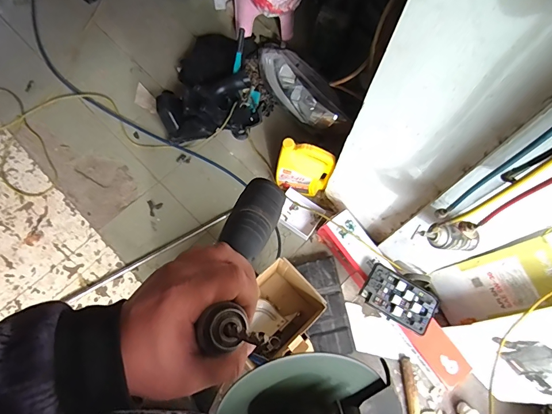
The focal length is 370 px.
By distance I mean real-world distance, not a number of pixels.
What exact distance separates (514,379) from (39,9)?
2.544 meters

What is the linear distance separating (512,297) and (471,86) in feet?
2.567

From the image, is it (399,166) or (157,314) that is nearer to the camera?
(157,314)

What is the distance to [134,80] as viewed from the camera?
168.5 centimetres

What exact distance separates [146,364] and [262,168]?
1.391 metres

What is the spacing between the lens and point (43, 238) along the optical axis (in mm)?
1421

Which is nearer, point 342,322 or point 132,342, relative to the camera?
point 132,342

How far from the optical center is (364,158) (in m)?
1.132

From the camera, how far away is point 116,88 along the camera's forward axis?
167.5 centimetres

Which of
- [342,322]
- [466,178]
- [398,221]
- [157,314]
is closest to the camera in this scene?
[157,314]

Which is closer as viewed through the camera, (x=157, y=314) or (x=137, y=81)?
(x=157, y=314)

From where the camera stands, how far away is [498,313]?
119.2 cm

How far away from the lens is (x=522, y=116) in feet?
2.129

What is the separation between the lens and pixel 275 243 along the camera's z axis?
1471 mm

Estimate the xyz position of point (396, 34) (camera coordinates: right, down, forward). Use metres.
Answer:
(0.237, -0.341, 0.730)

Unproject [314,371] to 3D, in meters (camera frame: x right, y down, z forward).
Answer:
(0.021, 0.091, 0.206)

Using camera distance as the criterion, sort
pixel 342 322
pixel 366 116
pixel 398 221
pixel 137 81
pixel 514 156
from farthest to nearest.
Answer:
pixel 137 81 > pixel 342 322 > pixel 398 221 > pixel 366 116 > pixel 514 156

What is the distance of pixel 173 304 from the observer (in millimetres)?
265

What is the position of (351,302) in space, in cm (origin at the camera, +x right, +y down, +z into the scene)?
(28.7, 36.6, 141.5)

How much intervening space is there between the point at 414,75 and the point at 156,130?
3.829 ft

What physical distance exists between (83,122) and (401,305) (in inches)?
58.24

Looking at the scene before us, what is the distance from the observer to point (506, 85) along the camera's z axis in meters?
0.636

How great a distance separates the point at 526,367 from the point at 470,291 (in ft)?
0.866
